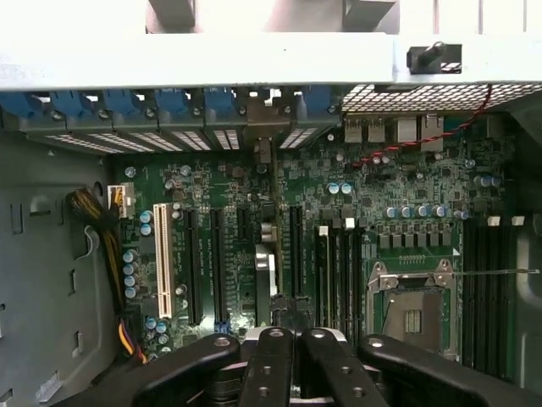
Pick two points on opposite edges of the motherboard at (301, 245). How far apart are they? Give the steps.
Actual span ~ 31.2 cm
Opposite edges: (123, 244), (508, 247)
Span in the image = sqrt((508 - 123)**2 + (247 - 244)**2) = 385 px
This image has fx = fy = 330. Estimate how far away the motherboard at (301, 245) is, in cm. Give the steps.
Depth = focal length * actual span / span in the image = 330 * 31.2 / 385 = 26.7 cm
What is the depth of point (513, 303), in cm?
28.0
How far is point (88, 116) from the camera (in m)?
0.15
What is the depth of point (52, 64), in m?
0.10
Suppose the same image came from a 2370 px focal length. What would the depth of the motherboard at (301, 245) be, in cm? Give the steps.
Depth = focal length * actual span / span in the image = 2370 * 31.2 / 385 = 192.1 cm
